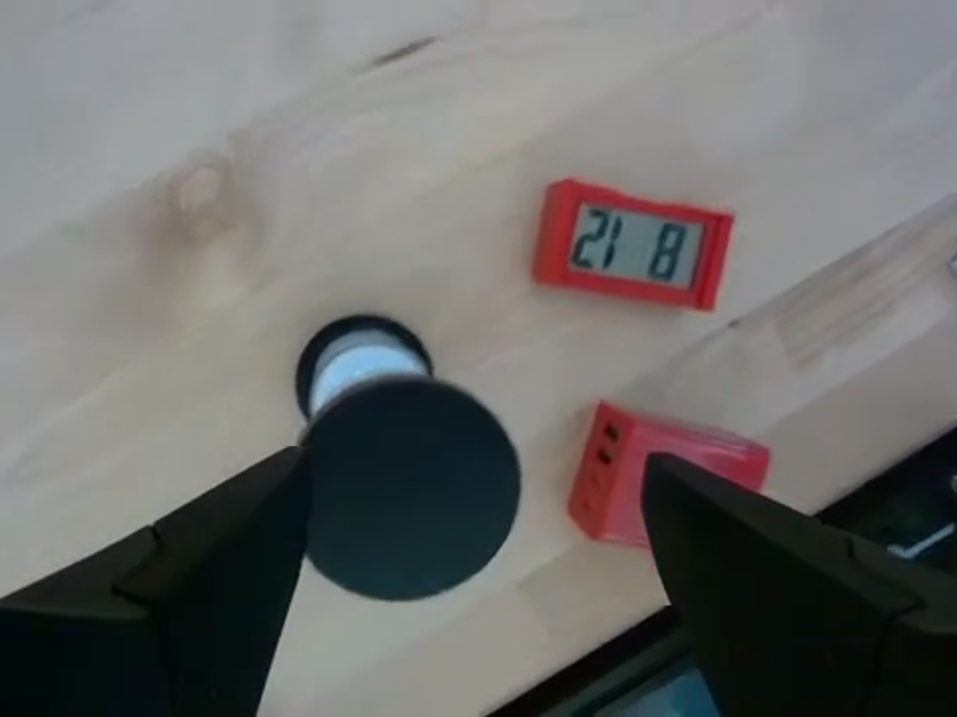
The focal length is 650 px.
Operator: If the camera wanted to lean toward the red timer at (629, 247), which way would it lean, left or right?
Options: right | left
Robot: right
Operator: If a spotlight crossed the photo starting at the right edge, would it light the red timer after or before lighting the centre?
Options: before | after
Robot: before
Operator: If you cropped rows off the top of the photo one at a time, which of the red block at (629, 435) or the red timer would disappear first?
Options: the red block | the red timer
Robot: the red timer
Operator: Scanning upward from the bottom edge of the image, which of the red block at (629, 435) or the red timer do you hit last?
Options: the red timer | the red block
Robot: the red timer
